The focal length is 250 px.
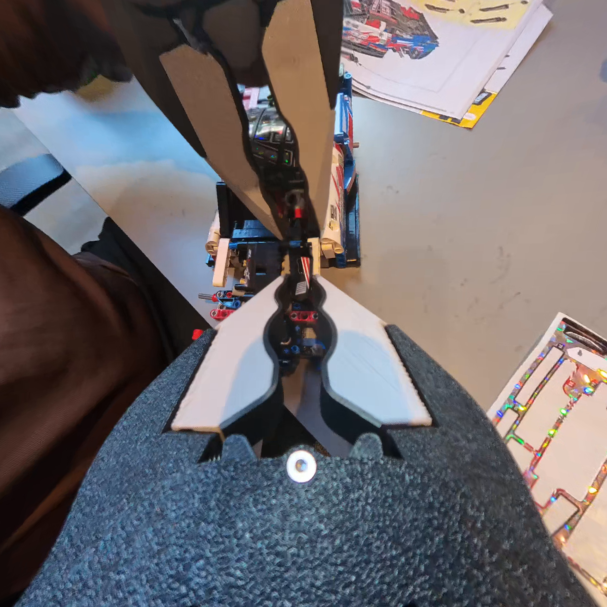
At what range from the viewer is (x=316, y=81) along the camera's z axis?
117mm

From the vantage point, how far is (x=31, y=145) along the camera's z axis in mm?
1407

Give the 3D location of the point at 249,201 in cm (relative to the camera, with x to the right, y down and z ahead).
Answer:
(-3.2, -6.0, 14.8)

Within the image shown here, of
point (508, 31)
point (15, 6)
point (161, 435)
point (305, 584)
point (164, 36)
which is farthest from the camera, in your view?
point (508, 31)

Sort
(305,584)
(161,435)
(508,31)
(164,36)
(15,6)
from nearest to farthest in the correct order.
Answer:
(305,584) → (161,435) → (164,36) → (15,6) → (508,31)

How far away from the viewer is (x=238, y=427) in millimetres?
64

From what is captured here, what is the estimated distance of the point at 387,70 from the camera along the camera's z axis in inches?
11.45

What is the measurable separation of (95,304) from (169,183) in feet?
0.513

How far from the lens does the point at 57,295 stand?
0.243m

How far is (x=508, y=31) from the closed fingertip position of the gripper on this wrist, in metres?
0.383

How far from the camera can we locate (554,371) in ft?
0.564

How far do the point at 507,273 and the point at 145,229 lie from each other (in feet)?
1.135

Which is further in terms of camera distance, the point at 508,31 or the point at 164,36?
the point at 508,31

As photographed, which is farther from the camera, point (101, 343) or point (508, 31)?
point (508, 31)

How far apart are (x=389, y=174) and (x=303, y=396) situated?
220 millimetres

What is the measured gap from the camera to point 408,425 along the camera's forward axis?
0.209ft

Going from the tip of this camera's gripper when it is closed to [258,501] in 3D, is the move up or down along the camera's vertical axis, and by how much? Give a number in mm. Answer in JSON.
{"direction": "down", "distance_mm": 50}

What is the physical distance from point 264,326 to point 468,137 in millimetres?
286

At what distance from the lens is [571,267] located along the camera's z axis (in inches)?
7.57

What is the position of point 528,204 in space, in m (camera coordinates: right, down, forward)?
(0.189, -0.084, 0.214)

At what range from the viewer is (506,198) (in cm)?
21.9

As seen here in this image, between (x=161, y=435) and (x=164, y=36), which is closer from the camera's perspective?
(x=161, y=435)

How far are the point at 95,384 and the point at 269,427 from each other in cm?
24.4

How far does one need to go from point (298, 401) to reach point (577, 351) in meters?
0.196

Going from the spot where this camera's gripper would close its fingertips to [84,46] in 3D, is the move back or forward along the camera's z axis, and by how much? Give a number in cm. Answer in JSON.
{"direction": "forward", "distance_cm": 5.0}

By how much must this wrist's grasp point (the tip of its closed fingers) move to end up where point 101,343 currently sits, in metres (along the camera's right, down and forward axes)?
(-0.199, 0.054, 0.100)

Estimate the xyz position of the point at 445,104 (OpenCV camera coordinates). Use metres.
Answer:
(0.147, -0.206, 0.264)
